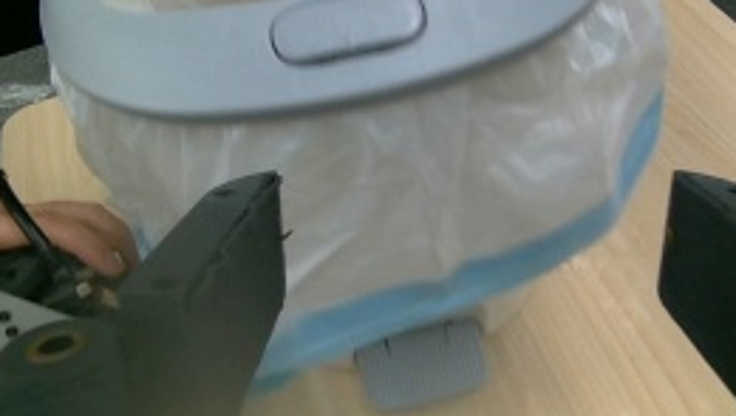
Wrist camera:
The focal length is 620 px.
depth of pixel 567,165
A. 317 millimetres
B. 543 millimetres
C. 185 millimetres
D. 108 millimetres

C

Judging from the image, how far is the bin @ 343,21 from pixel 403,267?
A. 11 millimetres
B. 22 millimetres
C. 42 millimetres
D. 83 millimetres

D

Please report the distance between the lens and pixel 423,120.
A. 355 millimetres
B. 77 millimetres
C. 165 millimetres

C

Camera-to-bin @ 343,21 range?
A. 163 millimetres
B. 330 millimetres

A

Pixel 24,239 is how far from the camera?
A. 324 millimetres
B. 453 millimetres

A

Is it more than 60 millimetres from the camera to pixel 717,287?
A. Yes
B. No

A

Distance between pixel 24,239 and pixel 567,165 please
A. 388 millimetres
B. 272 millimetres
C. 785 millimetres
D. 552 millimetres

B

